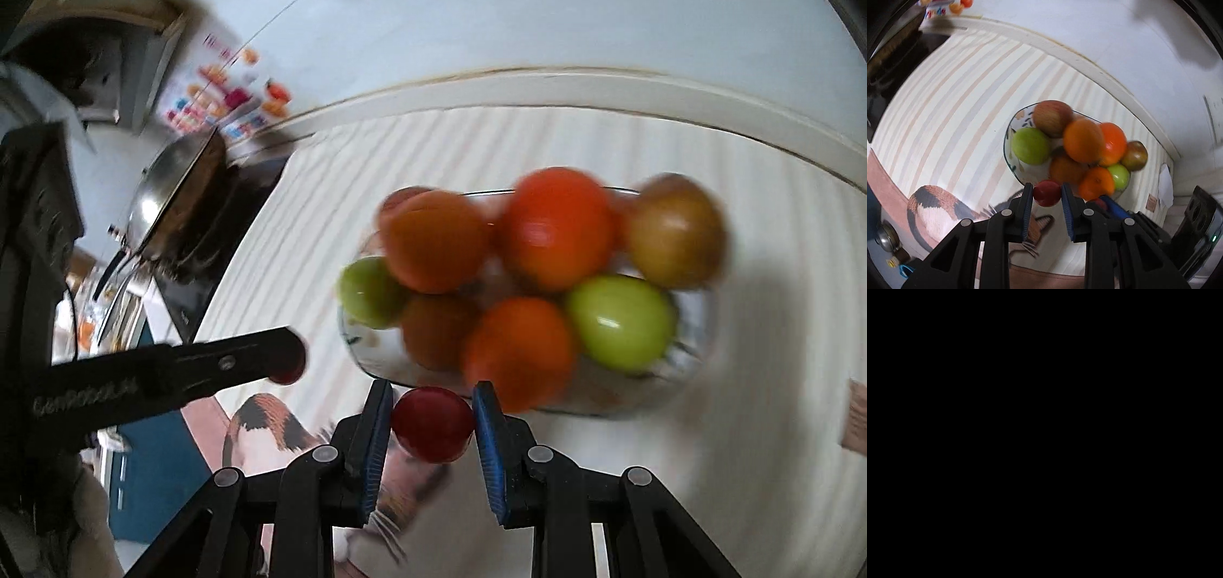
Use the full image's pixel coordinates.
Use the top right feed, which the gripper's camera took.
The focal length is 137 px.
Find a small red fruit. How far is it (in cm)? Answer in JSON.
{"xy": [1047, 192], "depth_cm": 11.4}
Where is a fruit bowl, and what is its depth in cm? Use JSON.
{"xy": [1009, 153], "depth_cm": 20.4}
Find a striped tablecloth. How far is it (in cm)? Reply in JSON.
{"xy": [956, 106], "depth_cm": 21.3}
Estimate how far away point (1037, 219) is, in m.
0.219
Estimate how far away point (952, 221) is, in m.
0.173
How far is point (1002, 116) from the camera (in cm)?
23.7
